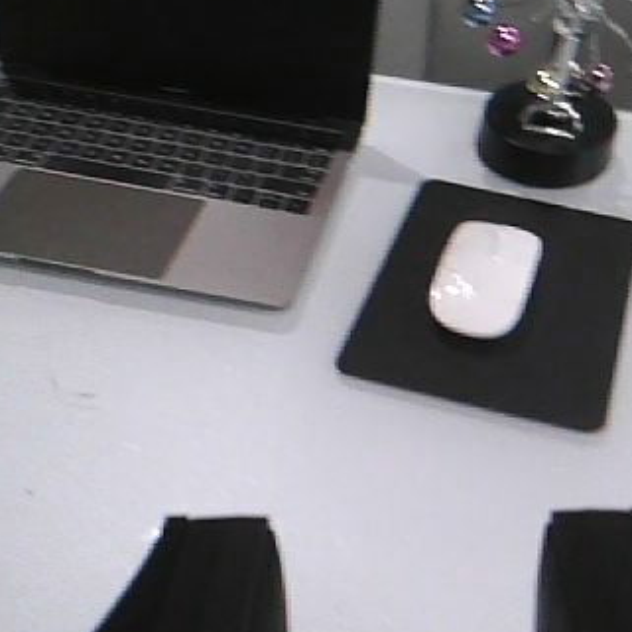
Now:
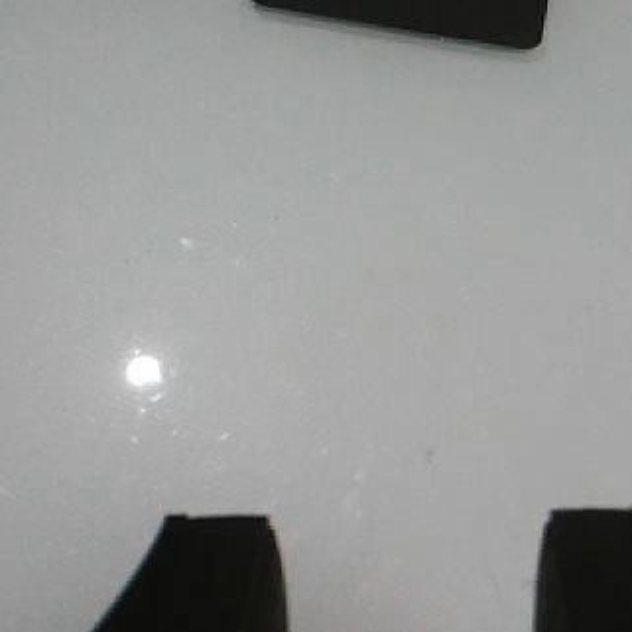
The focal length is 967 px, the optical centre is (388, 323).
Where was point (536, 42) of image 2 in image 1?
[599, 426]
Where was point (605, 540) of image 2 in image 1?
on the gripper
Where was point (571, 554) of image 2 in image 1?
on the gripper
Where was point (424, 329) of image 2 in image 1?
out of view
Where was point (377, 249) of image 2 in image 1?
out of view
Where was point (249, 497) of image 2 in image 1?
out of view
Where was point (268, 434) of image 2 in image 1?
out of view
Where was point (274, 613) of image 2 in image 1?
on the gripper
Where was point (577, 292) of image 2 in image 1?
out of view
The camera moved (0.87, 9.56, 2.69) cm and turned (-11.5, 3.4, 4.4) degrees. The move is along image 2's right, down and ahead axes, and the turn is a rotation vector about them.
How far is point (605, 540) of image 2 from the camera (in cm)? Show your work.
Match in image 1: it moves with the camera, so can't triangulate
Depth ~ 10.8 cm
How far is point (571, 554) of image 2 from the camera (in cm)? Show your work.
Match in image 1: it moves with the camera, so can't triangulate
Depth ~ 10.6 cm
